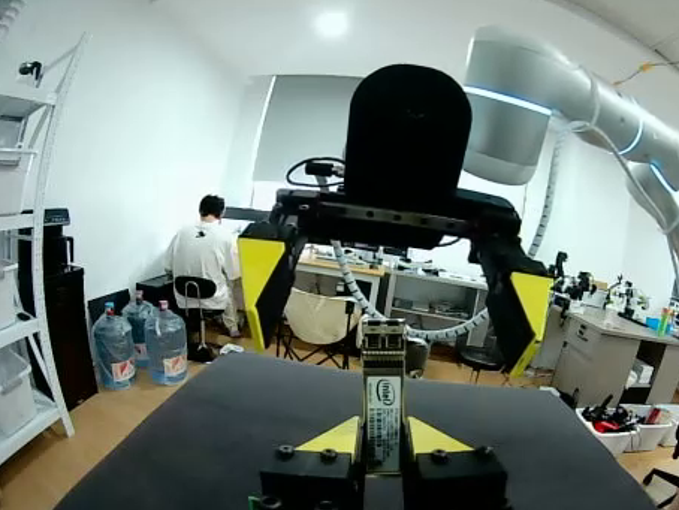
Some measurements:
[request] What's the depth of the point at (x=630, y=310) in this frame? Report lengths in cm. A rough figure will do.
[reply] approximately 191 cm
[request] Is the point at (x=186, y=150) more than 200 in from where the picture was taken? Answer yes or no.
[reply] no
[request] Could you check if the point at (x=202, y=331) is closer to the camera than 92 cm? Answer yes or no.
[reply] no
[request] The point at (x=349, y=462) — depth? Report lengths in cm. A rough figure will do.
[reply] approximately 7 cm
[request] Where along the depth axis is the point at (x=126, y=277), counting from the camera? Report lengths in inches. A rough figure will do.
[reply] approximately 78 in
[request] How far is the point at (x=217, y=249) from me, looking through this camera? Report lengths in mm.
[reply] approximately 2014 mm
